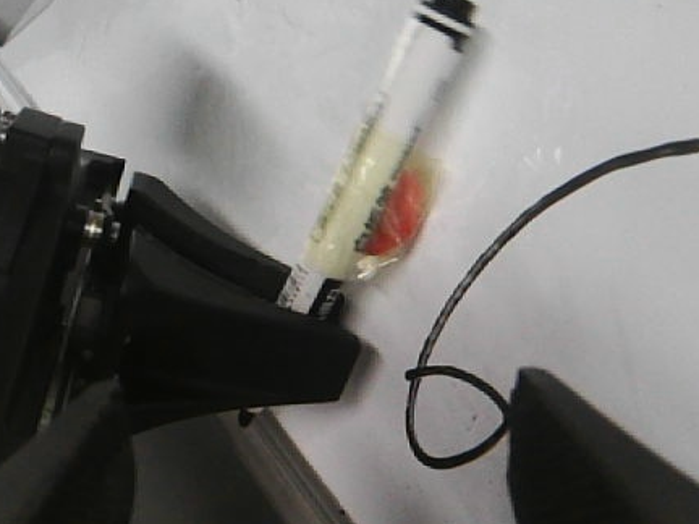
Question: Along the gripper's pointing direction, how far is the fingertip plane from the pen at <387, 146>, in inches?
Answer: 3.9 in or so.

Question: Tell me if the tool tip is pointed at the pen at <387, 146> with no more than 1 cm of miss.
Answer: no

